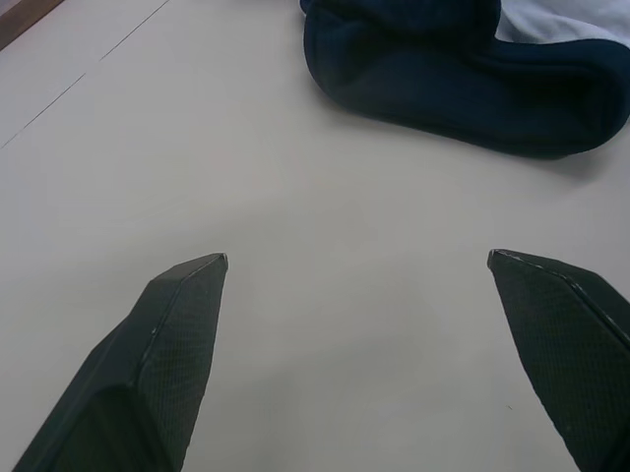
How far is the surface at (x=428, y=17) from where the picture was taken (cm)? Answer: 18.5 cm
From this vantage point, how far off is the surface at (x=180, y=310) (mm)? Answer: 70 mm
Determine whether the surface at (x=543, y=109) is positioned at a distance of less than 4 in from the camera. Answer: No
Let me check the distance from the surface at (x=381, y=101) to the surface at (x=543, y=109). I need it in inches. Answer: 3.0 in
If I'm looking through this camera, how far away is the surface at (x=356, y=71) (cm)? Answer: 20.4 cm
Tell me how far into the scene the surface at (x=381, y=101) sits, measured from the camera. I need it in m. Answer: 0.203 m
